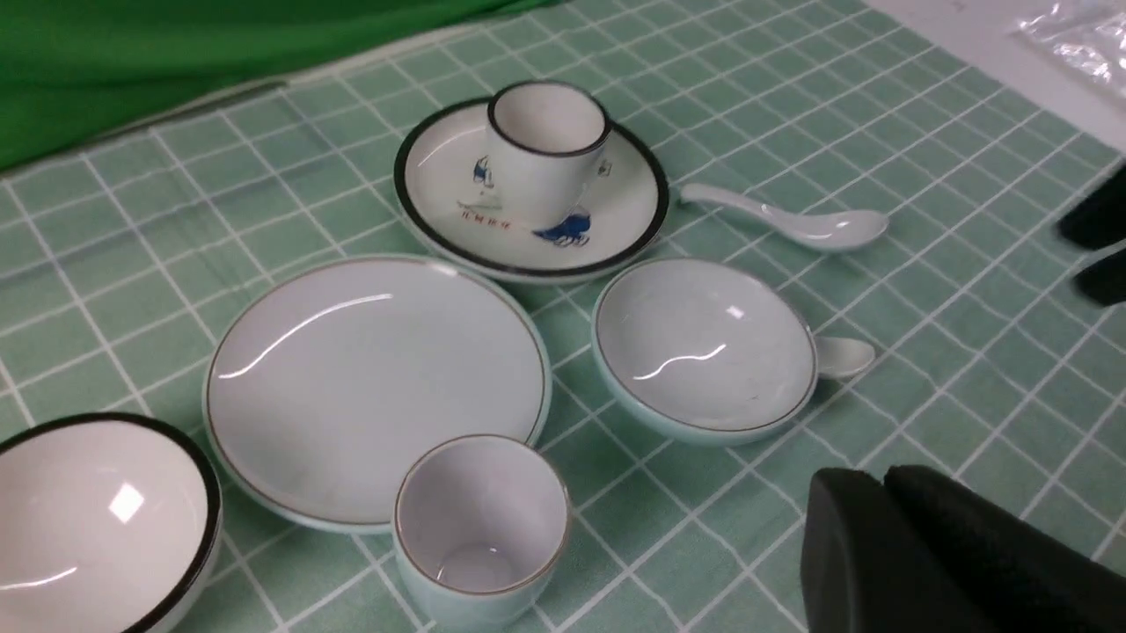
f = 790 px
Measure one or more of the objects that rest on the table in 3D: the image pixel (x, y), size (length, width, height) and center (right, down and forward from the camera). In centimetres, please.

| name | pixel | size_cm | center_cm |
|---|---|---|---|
| white plate | [698, 351] | [11.8, 11.7, 3.8] | [8.0, 2.4, 46.5] |

